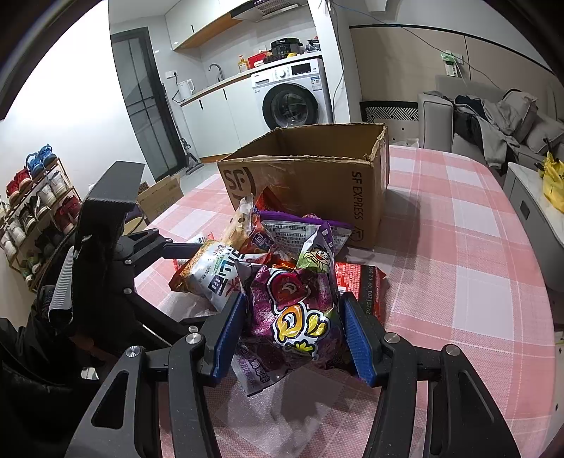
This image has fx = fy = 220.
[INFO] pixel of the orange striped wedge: orange striped wedge not found
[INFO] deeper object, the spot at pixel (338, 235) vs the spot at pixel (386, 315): the spot at pixel (338, 235)
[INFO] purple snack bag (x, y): (296, 313)
